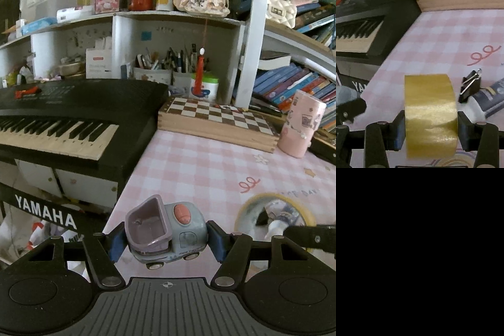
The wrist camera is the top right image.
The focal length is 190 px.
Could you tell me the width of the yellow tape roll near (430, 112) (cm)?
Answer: around 4 centimetres
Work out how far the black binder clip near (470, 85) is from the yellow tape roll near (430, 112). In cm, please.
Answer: around 13 centimetres
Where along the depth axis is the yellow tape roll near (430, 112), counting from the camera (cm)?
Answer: around 13 centimetres
